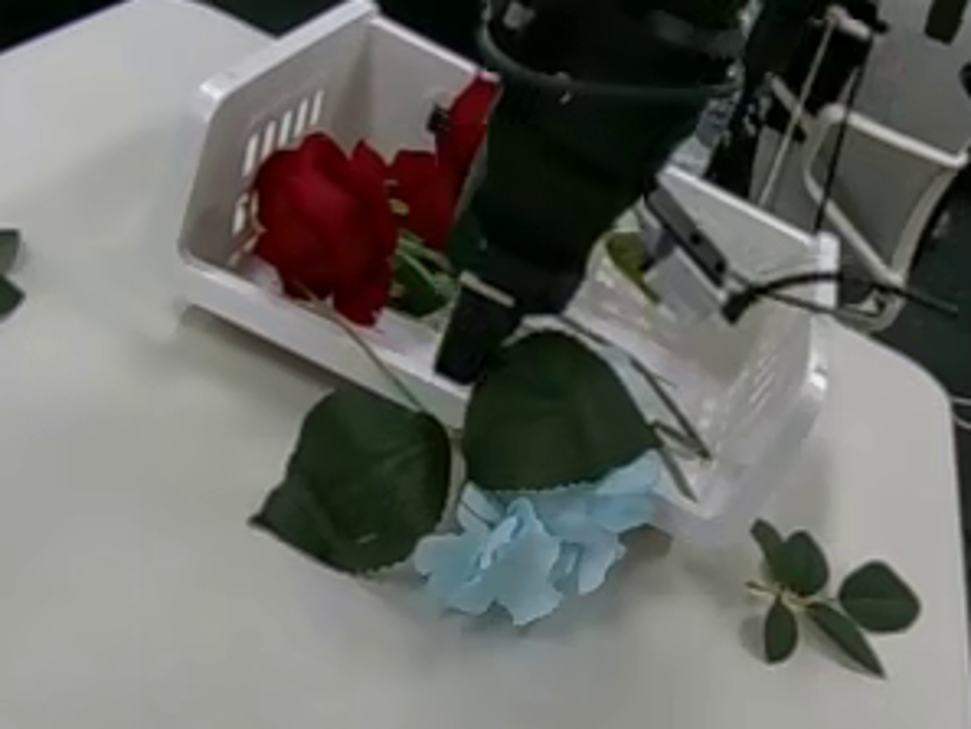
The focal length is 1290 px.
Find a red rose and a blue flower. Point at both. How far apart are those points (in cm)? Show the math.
Red rose: at (322, 220), depth ≈ 69.1 cm
Blue flower: at (524, 560), depth ≈ 60.3 cm
Difference in the image plane ≈ 21.5 cm
Depth difference = 69.1 - 60.3 = 8.8 cm
Distance = sqrt(difference in the image plane^2 + depth difference^2) = sqrt(21.5^2 + 8.8^2) = 23.2 cm
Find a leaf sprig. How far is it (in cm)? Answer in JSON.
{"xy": [796, 583], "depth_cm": 75.1}
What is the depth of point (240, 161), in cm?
71.5
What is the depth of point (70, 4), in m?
2.210
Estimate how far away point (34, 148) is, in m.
0.779
